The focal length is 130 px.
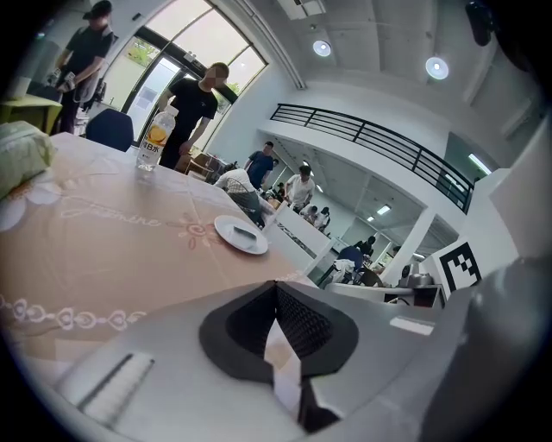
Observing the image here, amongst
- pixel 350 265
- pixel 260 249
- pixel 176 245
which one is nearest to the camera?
pixel 176 245

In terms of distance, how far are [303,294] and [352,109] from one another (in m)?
4.401

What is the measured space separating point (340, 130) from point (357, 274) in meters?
3.350

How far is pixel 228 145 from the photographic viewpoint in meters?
3.650

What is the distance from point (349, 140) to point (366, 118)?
83.0 centimetres

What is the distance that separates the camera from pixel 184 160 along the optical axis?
2506 millimetres

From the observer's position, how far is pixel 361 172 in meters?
2.873

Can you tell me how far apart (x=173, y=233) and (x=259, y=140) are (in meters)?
4.915

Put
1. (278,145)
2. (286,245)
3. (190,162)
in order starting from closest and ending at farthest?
(286,245) → (190,162) → (278,145)

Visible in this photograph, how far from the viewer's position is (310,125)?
10.622ft

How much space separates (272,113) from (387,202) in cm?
468.2

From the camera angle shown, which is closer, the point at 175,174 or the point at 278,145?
the point at 175,174

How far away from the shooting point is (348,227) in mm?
4802

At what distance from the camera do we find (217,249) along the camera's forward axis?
22.9cm

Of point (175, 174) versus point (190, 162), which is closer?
point (175, 174)

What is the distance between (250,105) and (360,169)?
3702 millimetres

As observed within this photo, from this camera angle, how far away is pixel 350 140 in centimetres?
266.3

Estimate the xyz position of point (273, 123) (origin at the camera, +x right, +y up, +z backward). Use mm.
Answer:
(-56, 3137, -3756)

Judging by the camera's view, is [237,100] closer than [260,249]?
No

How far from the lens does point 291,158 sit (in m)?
4.926

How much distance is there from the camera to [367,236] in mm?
4578

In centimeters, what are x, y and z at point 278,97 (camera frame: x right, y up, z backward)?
(9.1, 421.2, -358.2)

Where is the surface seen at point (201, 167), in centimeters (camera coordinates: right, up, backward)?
(-177.4, 121.9, -276.6)
